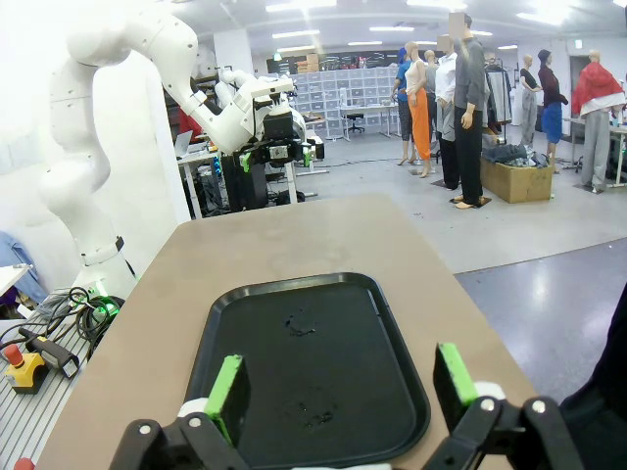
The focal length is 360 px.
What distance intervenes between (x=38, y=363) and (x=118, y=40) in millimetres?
698

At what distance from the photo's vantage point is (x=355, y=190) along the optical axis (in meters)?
4.203

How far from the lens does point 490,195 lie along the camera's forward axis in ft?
11.520

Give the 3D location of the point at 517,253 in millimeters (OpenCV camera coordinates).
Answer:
(1591, 50, 2378)

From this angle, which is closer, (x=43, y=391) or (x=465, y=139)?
(x=43, y=391)

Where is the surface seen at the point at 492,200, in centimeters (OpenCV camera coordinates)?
(192.1, -47.9, 334.7)

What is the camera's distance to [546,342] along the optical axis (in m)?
1.539

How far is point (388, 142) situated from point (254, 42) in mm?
2975

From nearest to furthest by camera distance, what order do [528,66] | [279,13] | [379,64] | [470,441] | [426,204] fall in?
[470,441]
[426,204]
[528,66]
[279,13]
[379,64]

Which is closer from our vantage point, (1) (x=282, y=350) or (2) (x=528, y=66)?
(1) (x=282, y=350)

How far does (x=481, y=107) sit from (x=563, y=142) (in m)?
4.060

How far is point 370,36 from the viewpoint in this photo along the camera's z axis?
543.2cm

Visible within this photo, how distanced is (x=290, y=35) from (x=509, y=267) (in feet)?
16.999

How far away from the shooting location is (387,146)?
5937mm

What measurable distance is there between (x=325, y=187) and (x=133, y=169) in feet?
9.863

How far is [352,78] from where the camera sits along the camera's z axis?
5.717 metres

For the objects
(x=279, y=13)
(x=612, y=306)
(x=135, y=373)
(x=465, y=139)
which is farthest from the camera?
(x=279, y=13)

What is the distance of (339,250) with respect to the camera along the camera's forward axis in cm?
67.6

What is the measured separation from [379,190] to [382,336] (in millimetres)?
3789

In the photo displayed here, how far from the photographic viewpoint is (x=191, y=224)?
0.951m

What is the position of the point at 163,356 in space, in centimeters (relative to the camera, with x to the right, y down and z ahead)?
(-20.1, 15.5, 45.7)

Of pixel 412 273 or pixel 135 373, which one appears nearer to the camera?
pixel 135 373

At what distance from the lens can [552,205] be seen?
9.923ft
